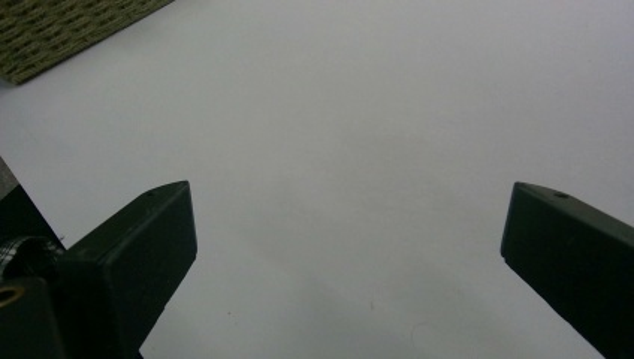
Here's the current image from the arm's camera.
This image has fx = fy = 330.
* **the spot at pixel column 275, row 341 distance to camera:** 174 mm
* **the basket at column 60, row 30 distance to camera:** 337 mm
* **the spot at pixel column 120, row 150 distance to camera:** 268 mm
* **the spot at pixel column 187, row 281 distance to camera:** 198 mm
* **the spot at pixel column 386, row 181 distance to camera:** 222 mm
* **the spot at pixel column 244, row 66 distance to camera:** 313 mm
